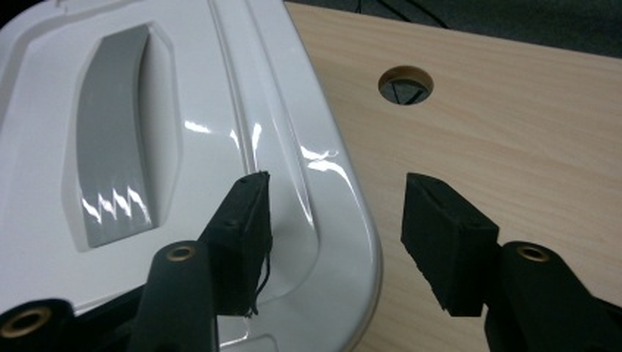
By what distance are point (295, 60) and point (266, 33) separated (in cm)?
2.7

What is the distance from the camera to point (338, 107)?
11.64 inches

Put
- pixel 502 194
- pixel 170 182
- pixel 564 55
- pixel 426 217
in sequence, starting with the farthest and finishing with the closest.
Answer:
pixel 564 55 > pixel 502 194 > pixel 170 182 > pixel 426 217

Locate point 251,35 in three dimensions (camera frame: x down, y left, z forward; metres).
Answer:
(-0.075, 0.031, 0.170)

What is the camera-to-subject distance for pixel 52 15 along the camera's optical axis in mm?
200

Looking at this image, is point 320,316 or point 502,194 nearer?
point 320,316

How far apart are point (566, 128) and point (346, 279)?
257 millimetres

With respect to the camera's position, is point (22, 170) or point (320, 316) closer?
point (320, 316)

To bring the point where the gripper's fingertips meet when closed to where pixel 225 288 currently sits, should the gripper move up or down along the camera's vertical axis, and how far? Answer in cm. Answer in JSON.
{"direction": "down", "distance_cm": 1.8}

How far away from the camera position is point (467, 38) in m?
0.31

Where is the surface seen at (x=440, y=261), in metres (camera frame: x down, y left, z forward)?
(0.021, -0.031, 0.076)

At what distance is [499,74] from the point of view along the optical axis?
0.29 m

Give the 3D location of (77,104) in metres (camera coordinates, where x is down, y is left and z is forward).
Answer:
(-0.039, 0.129, 0.175)

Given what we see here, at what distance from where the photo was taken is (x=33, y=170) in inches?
6.10

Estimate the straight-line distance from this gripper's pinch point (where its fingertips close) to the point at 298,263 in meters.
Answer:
0.03

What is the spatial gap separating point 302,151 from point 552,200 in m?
0.21

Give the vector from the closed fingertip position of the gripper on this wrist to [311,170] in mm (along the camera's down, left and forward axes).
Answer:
(-8, 8, 2)

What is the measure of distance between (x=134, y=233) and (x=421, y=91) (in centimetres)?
27.5

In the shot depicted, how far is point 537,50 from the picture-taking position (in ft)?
0.96

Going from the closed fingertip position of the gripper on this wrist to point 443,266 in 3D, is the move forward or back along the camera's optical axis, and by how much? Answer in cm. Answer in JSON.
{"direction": "back", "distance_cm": 3.8}

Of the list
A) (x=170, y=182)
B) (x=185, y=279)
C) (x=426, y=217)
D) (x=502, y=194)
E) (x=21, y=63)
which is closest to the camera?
(x=185, y=279)

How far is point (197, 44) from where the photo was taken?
0.18 metres

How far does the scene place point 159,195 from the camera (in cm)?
13.1

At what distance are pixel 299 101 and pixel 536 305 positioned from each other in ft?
0.36

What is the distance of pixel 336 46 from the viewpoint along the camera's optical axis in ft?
1.10

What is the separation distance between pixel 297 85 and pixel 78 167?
10.7 cm

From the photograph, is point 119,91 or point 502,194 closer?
point 119,91
